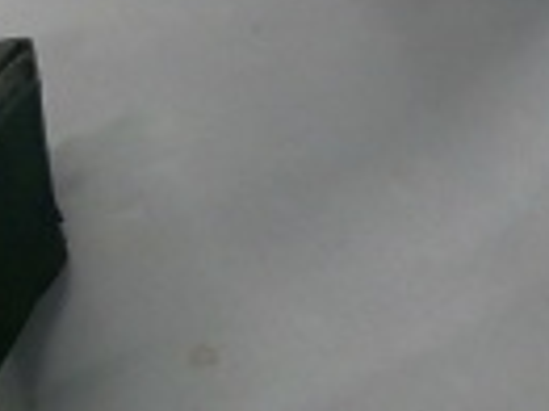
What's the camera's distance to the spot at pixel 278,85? 111 mm or so.
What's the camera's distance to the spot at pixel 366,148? 107 mm or so.
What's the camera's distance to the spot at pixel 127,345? 101 mm or so.
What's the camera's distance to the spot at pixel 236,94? 110 mm or so.
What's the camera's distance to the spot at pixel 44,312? 103 mm or so.
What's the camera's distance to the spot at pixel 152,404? 99 mm or so.
